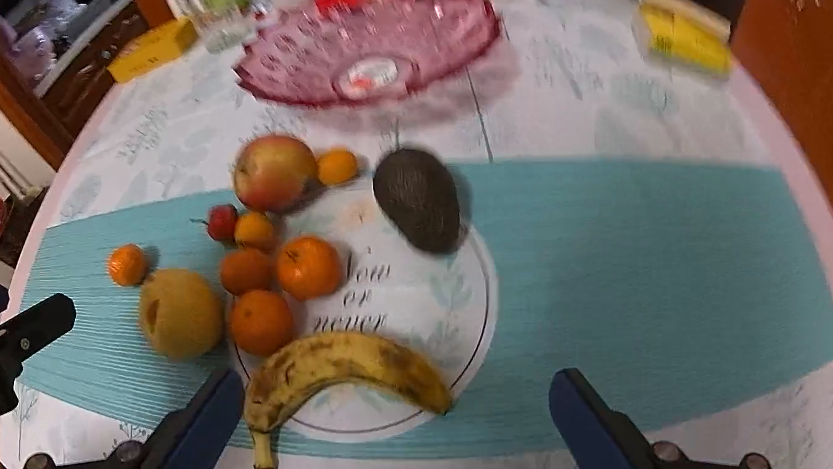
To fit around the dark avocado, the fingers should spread 5.1 cm.
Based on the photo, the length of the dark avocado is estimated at 7.8 cm.
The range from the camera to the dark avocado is 24.4 cm.
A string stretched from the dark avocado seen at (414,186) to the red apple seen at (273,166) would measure 10.6 cm.
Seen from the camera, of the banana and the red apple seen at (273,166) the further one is the red apple.
